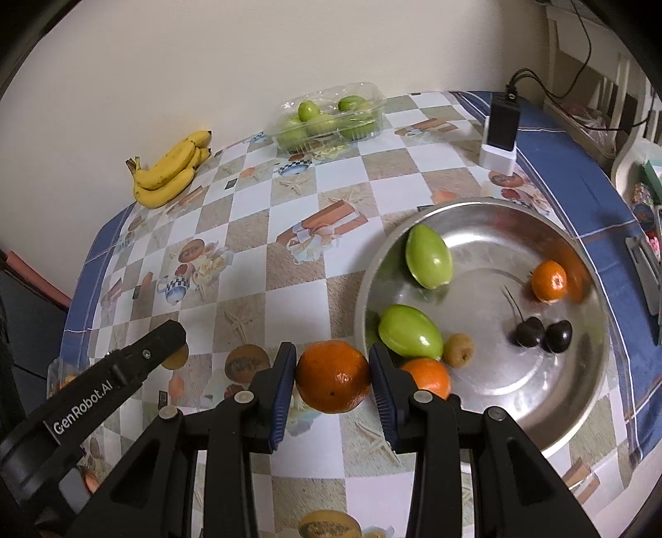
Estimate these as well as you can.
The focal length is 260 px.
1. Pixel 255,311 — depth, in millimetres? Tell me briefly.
Somewhere near 256 millimetres.
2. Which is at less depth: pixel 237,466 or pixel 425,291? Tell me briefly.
Pixel 237,466.
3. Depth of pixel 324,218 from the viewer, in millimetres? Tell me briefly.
285 millimetres from the camera.
